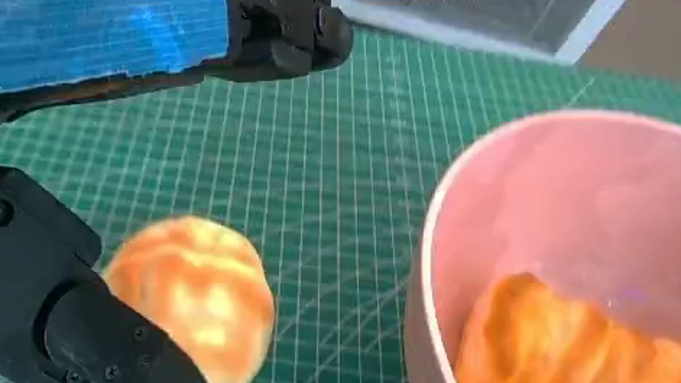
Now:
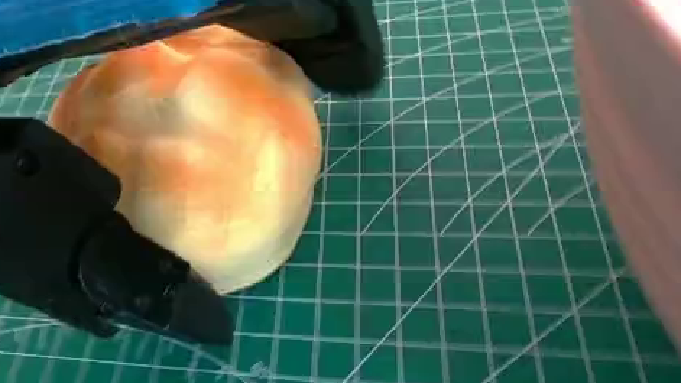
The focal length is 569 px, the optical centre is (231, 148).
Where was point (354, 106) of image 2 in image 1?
[278, 248]
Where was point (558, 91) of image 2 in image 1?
[393, 261]
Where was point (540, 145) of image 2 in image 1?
[379, 295]
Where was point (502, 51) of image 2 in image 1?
[367, 226]
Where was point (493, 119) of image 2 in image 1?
[356, 273]
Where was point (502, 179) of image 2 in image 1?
[357, 315]
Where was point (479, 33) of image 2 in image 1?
[356, 210]
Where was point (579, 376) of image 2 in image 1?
out of view
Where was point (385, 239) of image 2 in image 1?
[290, 343]
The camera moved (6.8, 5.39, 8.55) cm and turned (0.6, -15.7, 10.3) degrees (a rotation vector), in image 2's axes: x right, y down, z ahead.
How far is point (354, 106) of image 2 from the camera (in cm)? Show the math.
Match in image 1: (278, 248)
Lens distortion: small
Corrected for the turn = (278, 248) rotated by (-0.6, 15.7, -10.3) degrees = (462, 236)
Disparity in y = 236 - 106 = 130 px
Pixels from centre = 236 - 148 = 88 px
Depth = (focal length * move down - pixels from centre * move ahead) / disparity = (569 * 5.39 - 88 * 8.55) / 130 = (3066.91 - 752.4) / 130 = 2314.51 / 130 = 17.8 cm
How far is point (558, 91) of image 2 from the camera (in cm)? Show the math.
Match in image 1: (393, 261)
Lens distortion: small
Corrected for the turn = (393, 261) rotated by (-0.6, 15.7, -10.3) degrees = (603, 232)
Disparity in y = 232 - 91 = 141 px
Pixels from centre = 232 - 148 = 84 px
Depth = (focal length * move down - pixels from centre * move ahead) / disparity = (569 * 5.39 - 84 * 8.55) / 141 = (3066.91 - 718.2) / 141 = 2348.71 / 141 = 16.7 cm
